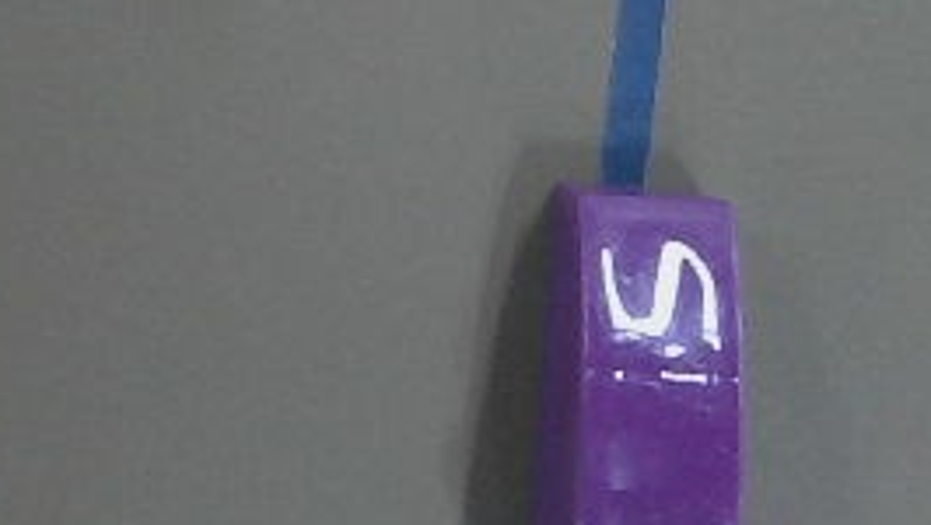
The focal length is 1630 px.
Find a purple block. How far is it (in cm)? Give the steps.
Position in the image: (642, 449)
Opposite edges: (540, 470), (740, 470)
Apparent size = 740 - 540 = 200 px
True size ≈ 3.7 cm
Depth = focal length × true size / apparent size = 1630 × 3.7 / 200 = 30.2 cm
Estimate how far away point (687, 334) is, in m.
0.30
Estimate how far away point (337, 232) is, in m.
0.32
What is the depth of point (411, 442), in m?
0.33
